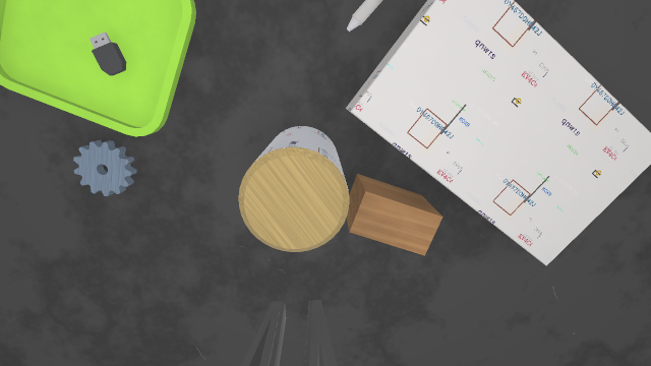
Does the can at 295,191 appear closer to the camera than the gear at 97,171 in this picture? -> Yes.
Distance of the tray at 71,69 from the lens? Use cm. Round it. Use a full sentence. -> The distance from the camera to the tray at 71,69 is 29 centimetres.
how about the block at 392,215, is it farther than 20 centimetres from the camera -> Yes.
